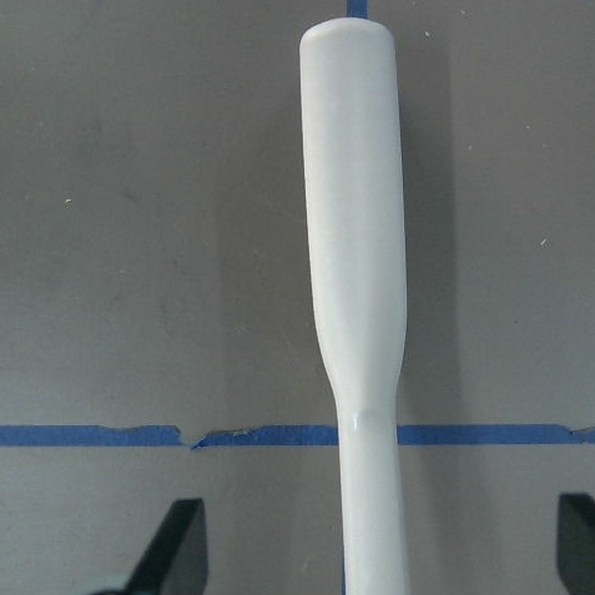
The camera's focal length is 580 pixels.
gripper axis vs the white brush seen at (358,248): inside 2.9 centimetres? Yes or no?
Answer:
no
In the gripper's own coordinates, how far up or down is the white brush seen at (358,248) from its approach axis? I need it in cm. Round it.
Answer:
up 7 centimetres
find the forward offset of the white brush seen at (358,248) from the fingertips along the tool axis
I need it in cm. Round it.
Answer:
8 centimetres
